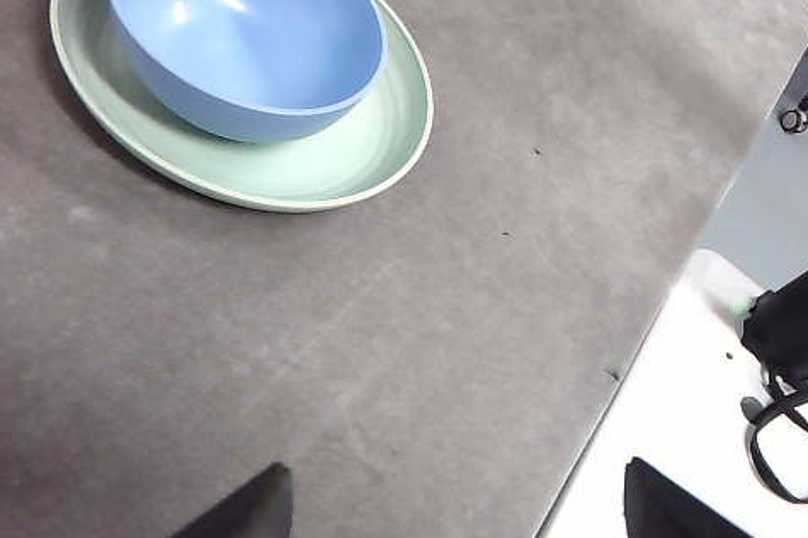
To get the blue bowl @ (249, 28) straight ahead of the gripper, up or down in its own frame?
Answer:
You'd move up.
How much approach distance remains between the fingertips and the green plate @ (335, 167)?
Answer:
32.3 cm.
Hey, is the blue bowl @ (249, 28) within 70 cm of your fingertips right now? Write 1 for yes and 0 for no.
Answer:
1
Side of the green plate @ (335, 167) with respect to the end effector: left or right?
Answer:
Hmm, left.
